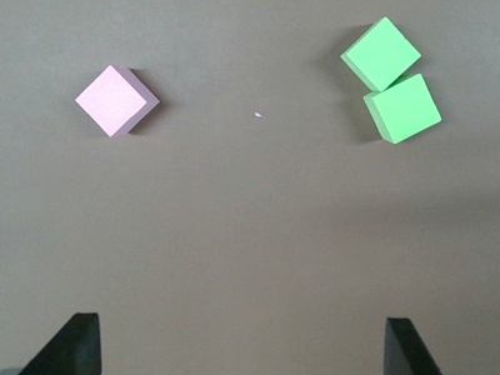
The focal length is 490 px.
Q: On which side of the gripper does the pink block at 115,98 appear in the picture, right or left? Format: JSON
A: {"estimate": "left"}
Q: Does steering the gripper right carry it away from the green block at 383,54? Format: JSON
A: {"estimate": false}
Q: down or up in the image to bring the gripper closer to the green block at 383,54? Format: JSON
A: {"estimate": "up"}
